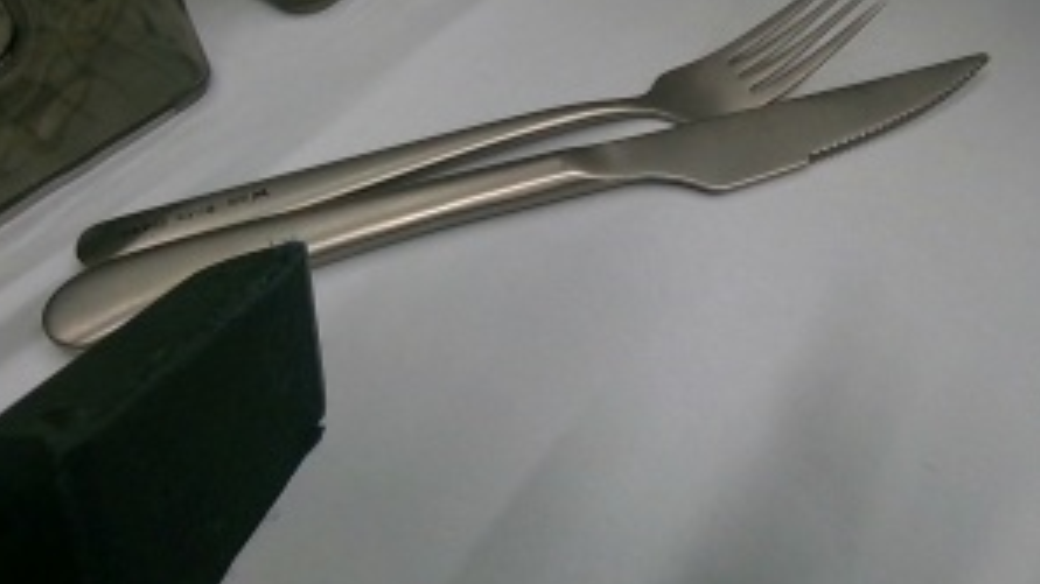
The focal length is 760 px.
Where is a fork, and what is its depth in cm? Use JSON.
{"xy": [737, 78], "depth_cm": 20.4}
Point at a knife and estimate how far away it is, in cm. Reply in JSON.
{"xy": [719, 155], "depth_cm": 18.3}
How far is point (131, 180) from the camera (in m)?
0.17
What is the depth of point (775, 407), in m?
0.14
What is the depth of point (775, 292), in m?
0.16
